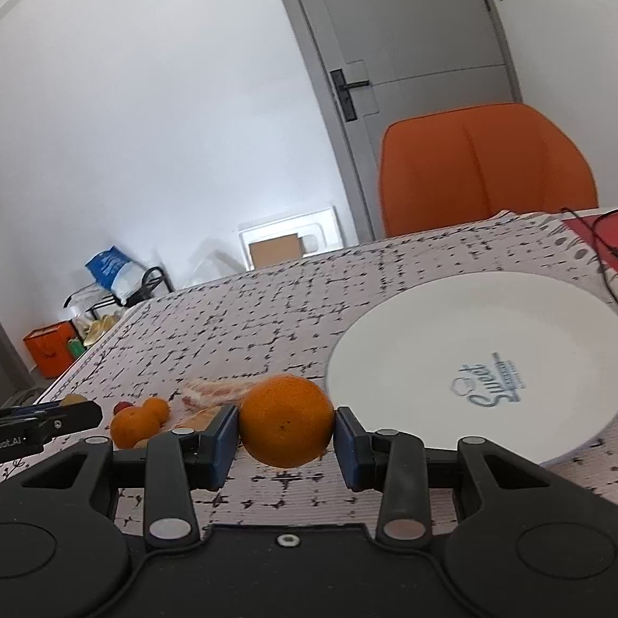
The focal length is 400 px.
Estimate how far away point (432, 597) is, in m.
0.04
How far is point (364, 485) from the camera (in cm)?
9.3
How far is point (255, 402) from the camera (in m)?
0.12
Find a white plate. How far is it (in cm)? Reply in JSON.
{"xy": [524, 362], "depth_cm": 24.1}
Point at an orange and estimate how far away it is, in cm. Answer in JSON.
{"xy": [284, 415], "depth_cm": 11.9}
